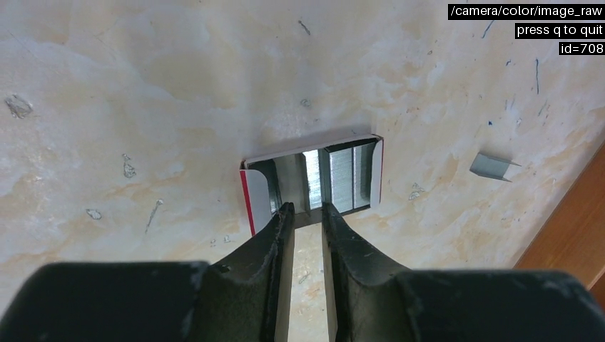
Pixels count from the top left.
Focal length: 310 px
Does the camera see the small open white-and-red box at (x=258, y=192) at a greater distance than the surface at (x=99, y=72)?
Yep
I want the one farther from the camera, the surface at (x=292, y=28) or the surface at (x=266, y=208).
I think the surface at (x=266, y=208).
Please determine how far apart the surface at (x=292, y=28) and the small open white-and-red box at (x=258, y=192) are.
Best guess: 72 millimetres.
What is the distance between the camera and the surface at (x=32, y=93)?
It's roughly 103 millimetres from the lens.
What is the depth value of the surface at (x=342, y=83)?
Roughly 142 millimetres from the viewpoint.
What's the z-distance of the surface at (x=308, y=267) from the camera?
Around 185 millimetres.
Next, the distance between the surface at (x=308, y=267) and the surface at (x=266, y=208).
Roughly 59 millimetres in a straight line.
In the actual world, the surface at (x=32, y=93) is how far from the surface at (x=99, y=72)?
22 millimetres
